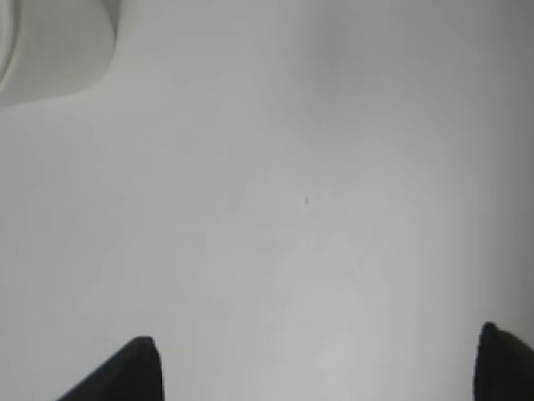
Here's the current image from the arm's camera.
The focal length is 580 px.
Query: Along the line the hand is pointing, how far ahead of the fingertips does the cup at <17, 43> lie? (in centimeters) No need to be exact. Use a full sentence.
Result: The forward offset of the cup at <17, 43> from the gripper's fingertips along the gripper's pointing direction is 10 cm.
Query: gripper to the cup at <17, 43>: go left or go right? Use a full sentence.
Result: To center on the cup at <17, 43>, the arm must translate left.
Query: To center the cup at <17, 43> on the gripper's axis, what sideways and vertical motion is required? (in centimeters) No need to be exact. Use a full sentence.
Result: To line the gripper up with the cup at <17, 43> in its own frame, it should move 9 cm left and 6 cm up.
